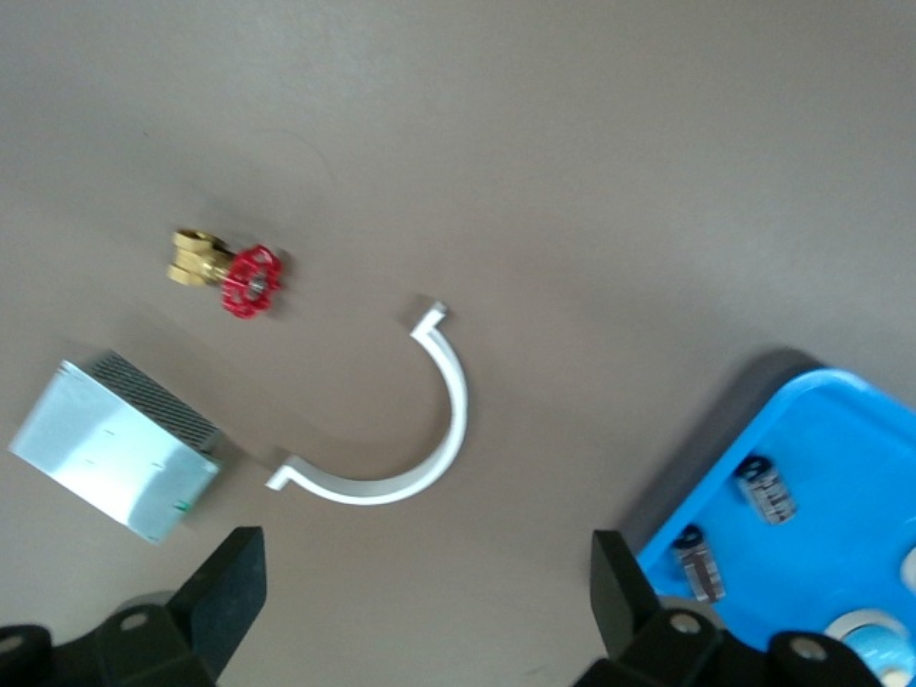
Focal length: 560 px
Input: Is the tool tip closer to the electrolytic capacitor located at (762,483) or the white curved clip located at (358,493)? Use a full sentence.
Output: In the comparison of the electrolytic capacitor located at (762,483) and the white curved clip located at (358,493), the gripper's nearest is the white curved clip.
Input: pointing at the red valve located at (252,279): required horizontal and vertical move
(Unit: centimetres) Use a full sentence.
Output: Depth aside, aligning with the red valve located at (252,279) needs a move of 12.9 centimetres to the left and 9.0 centimetres up.
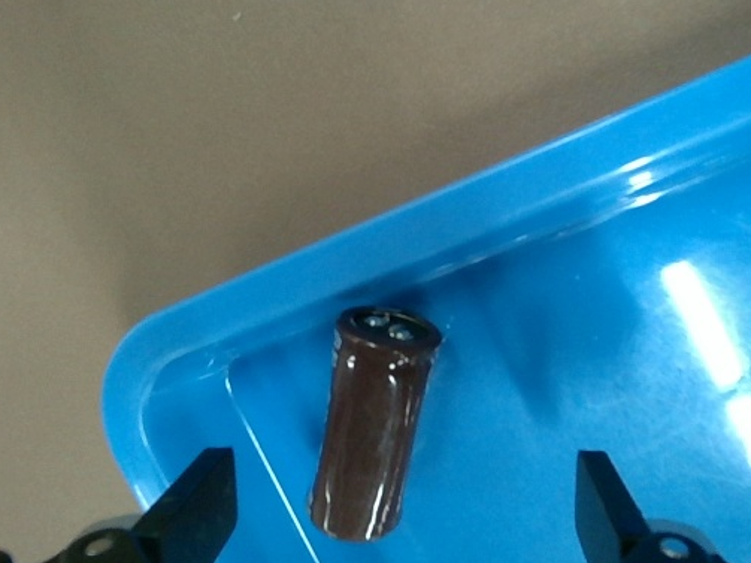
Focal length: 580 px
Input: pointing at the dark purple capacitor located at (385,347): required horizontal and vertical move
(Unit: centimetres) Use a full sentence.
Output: Depth aside, aligning with the dark purple capacitor located at (385,347) needs a move of 0.4 centimetres to the left and 4.2 centimetres up.
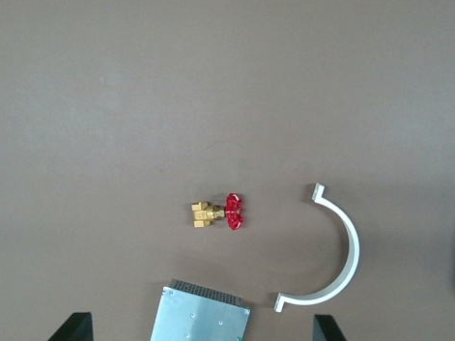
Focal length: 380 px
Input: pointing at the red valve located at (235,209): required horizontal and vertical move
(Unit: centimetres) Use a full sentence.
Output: Depth aside, aligning with the red valve located at (235,209) needs a move of 2.2 centimetres to the right and 0.9 centimetres up.
